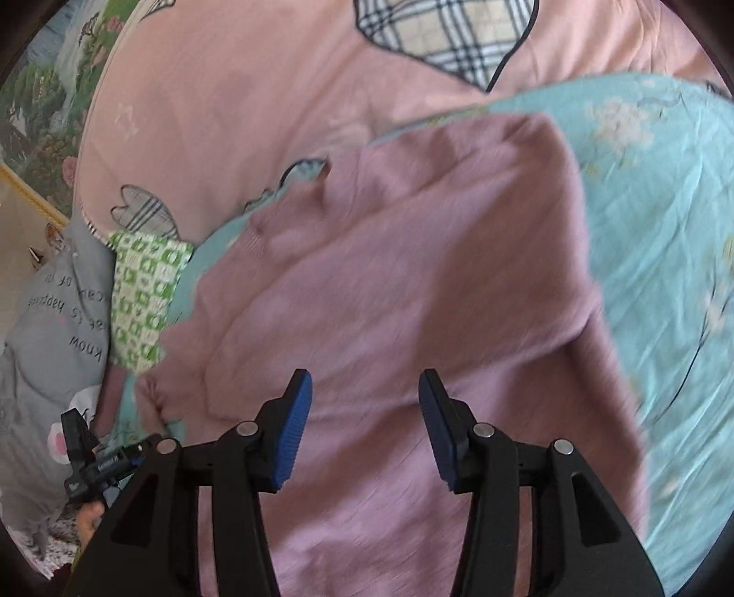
Q: Tell me: point (145, 168) or point (269, 458), which is nearer the camera? Tell me briefly.
A: Point (269, 458) is closer to the camera.
Q: Give the depth of point (346, 368) relative to the camera. Tell me briefly.
A: 21.3cm or so.
Q: What depth does the camera see point (587, 377) at? Tell me briefly.
A: It's 11.5cm away.
